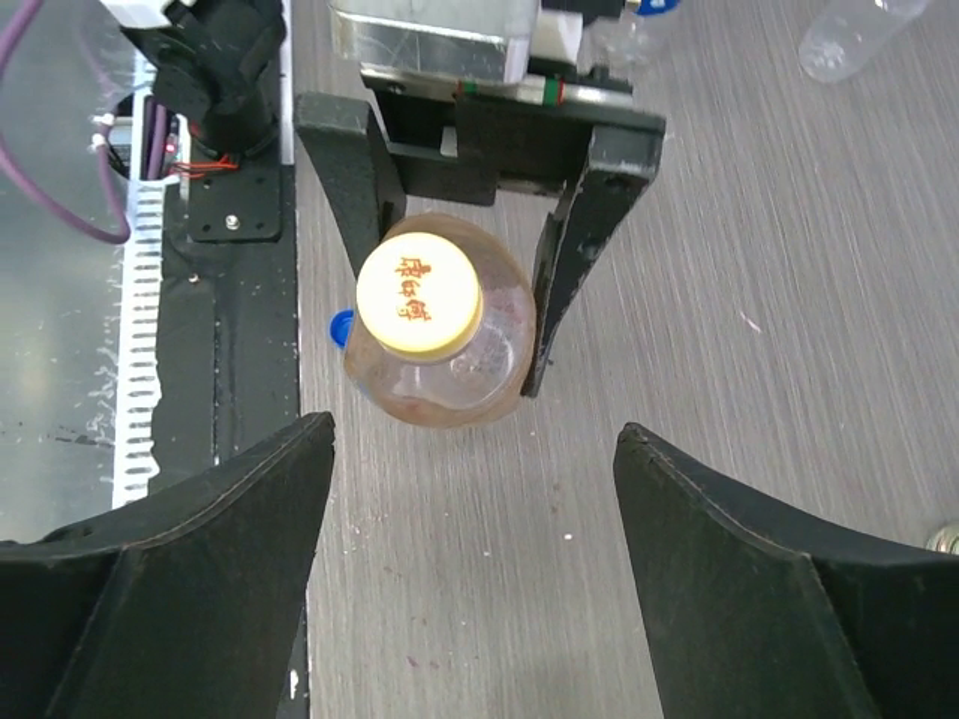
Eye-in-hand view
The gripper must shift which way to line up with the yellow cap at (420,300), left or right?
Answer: The answer is left.
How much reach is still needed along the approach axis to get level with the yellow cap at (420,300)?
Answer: Still 1.8 cm.
